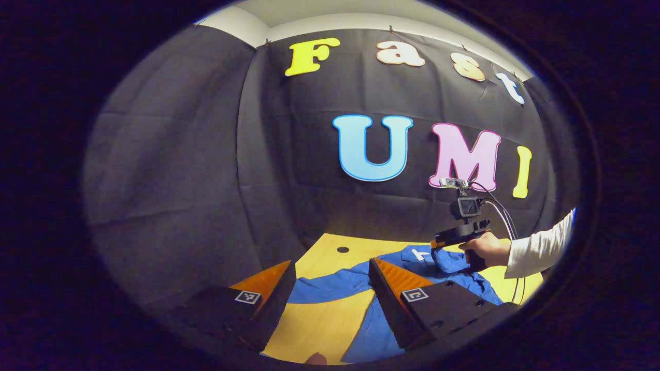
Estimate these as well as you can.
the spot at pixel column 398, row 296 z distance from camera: 2.9 inches
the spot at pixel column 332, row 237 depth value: 31.3 inches
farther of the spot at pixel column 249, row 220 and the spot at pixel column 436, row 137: The spot at pixel column 249, row 220
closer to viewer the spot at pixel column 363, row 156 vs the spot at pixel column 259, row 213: The spot at pixel column 363, row 156
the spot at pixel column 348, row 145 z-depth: 24.8 inches
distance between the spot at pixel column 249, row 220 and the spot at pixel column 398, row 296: 30.2 inches
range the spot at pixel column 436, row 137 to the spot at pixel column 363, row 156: 12.4 inches
